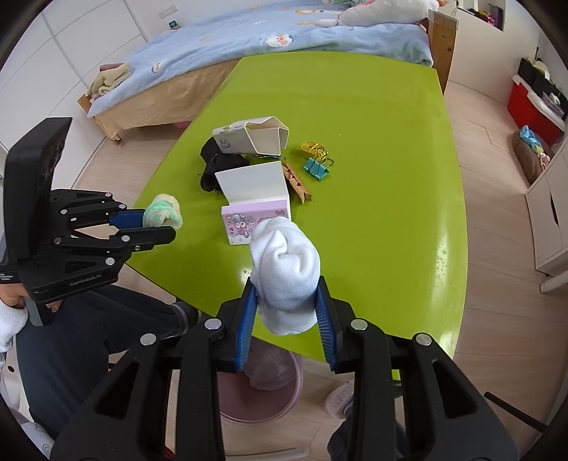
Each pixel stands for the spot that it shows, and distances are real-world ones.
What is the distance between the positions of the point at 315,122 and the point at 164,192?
23.2 centimetres

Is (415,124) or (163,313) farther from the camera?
(163,313)

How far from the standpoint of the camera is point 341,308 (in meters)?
0.090

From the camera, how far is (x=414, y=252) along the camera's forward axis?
0.582ft

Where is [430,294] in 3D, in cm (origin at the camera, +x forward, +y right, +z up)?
(15.8, 13.1, -5.8)

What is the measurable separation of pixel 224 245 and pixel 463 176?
0.840 meters

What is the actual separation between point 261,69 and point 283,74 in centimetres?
7.3

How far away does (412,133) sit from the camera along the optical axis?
23.8cm

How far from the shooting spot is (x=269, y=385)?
43.5cm

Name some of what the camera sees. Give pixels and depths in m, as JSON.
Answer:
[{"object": "white sock", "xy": [286, 280], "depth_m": 0.091}]

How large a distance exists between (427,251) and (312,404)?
48.6 cm

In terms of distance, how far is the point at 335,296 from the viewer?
176 millimetres

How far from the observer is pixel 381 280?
0.173 meters

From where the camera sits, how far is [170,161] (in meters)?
0.301

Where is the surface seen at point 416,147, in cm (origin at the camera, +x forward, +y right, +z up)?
(22.7, 16.9, 10.5)

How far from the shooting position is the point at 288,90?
324 millimetres

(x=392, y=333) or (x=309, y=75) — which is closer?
(x=392, y=333)

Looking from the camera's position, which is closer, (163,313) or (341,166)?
(341,166)
